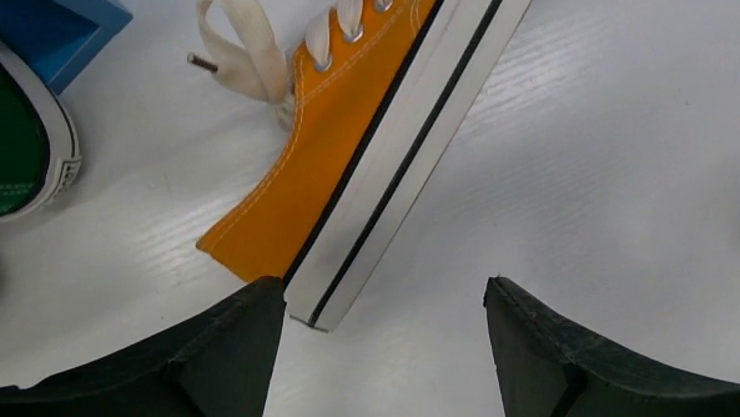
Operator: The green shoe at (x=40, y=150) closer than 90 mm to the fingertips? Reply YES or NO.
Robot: NO.
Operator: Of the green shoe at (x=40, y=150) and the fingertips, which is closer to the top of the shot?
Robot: The green shoe at (x=40, y=150).
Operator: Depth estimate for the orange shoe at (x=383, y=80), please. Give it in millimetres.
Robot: 172 mm.
